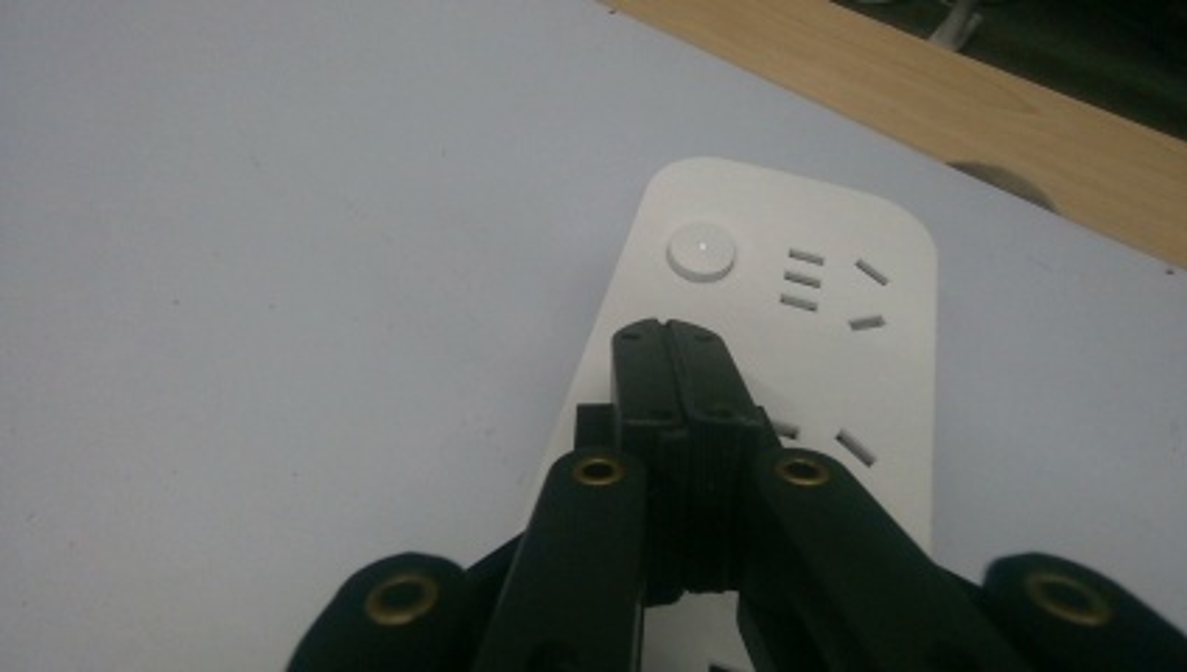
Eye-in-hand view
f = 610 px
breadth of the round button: 1.4 cm
